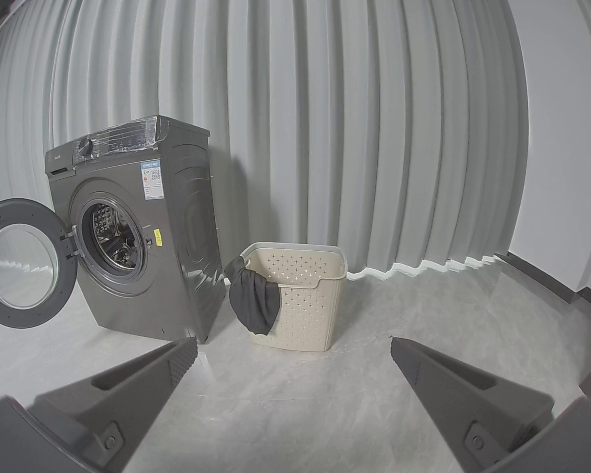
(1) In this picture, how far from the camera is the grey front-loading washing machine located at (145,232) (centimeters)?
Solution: 58 cm
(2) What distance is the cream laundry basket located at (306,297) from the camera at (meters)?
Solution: 0.67 m
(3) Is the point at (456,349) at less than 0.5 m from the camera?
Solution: No
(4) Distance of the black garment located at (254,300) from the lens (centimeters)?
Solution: 64 cm
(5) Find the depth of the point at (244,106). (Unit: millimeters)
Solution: 912 mm
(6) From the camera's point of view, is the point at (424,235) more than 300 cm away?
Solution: No
